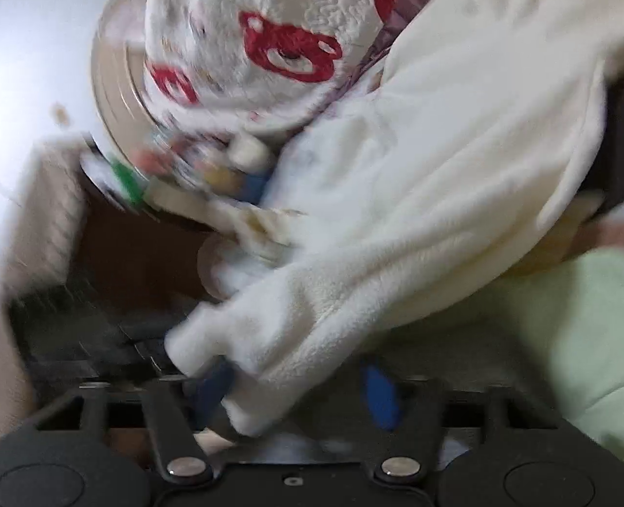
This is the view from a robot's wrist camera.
Q1. how about the surface at (166, 78), is it farther than 0.6 meters from the camera
Yes or no?
A1. Yes.

Q2. Estimate the camera's range to the surface at (226, 164). I need it in metres.
A2. ~1.117 meters.

Q3. How much distance separates the camera from the surface at (165, 219)? I need it in metres.
A3. ~1.276 meters.

Q4. depth of the surface at (306, 14)
I need it in metres.
A4. ~0.605 meters.

